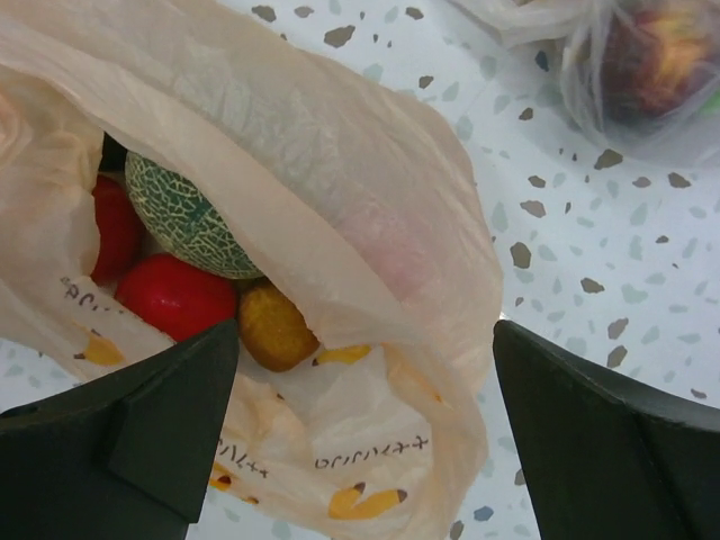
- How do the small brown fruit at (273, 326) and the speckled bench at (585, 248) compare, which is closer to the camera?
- The small brown fruit is closest.
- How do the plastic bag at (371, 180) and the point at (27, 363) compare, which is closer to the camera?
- The plastic bag at (371, 180) is closest.
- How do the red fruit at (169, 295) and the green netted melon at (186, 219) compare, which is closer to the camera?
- The green netted melon is closest.
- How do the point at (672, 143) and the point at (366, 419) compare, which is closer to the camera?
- The point at (366, 419) is closest.
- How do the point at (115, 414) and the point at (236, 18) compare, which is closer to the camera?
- The point at (115, 414) is closest.
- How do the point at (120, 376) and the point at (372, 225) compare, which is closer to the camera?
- The point at (120, 376) is closest.
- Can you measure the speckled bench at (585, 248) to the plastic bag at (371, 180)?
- Approximately 21.9 cm.
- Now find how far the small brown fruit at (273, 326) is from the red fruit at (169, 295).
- approx 6.8 cm
